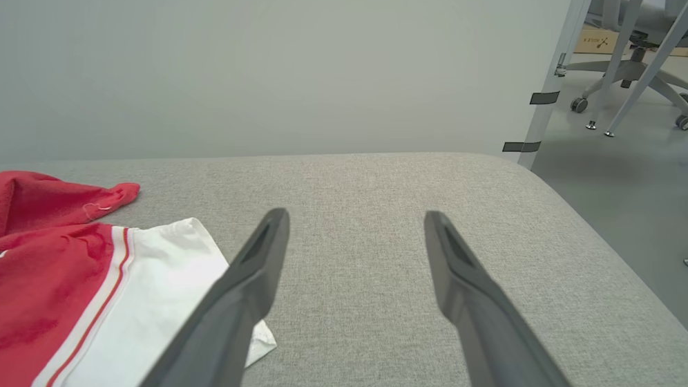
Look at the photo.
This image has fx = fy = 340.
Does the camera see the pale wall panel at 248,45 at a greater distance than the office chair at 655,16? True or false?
False
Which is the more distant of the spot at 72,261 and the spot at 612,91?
Looks like the spot at 612,91.
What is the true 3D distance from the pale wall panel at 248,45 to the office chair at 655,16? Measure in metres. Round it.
The distance is about 1.50 m.
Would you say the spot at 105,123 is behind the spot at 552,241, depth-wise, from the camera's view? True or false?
True
